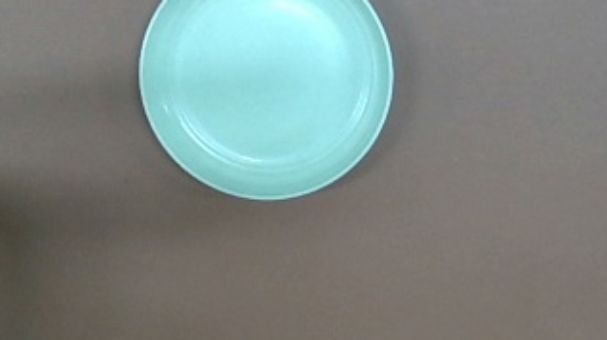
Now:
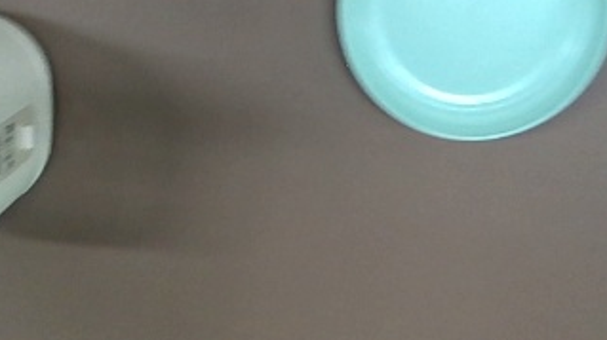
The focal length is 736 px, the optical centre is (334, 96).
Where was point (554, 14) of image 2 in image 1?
[343, 67]
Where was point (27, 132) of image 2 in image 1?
out of view
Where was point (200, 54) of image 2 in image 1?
[26, 159]
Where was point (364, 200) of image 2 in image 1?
[207, 272]
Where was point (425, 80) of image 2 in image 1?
[239, 148]
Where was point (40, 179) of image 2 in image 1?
out of view
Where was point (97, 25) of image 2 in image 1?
out of view
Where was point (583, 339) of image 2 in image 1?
out of view
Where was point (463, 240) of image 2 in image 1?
[309, 293]
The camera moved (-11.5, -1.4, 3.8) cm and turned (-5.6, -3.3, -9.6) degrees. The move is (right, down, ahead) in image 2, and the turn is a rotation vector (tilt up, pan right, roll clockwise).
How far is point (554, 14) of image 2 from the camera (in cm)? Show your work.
Match in image 1: (343, 67)
Lens distortion: small
Corrected for the turn = (343, 67) rotated by (5.6, 3.3, 9.6) degrees = (396, 0)
Parallax in x = 396 - 554 = -158 px
Pixels from centre = 396 - 334 = 62 px
Depth = (focal length × move right - pixels from centre × move ahead) / parallax = (736 × (-11.5) - 62 × 3.8) / (-158) = (-8464 - 235.6) / (-158) = -8699.6 / (-158) = 55.1 cm
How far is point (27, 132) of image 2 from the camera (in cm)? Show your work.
Match in image 1: out of view, so can't triangulate
Estimated depth ≈ 53.5 cm
